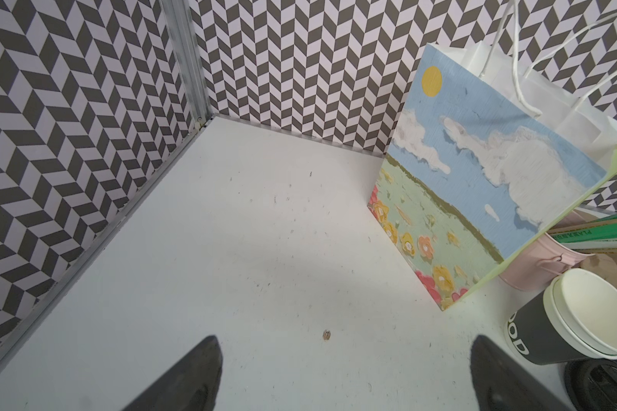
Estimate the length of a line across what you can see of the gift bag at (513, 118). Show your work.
Real size ~ 20.3 cm
Endpoints: (453, 48), (583, 200)
Size in the image = sqrt((583 - 453)**2 + (200 - 48)**2) = 200 px
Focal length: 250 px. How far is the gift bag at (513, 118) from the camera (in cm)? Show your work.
Depth = focal length * real size / size in the image = 250 * 20.3 / 200 = 25.4 cm
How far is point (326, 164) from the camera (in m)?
0.55
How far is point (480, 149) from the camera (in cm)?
27.2
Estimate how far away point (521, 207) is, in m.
0.25
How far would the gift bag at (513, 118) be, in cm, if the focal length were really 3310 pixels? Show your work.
Depth = focal length * real size / size in the image = 3310 * 20.3 / 200 = 336.0 cm
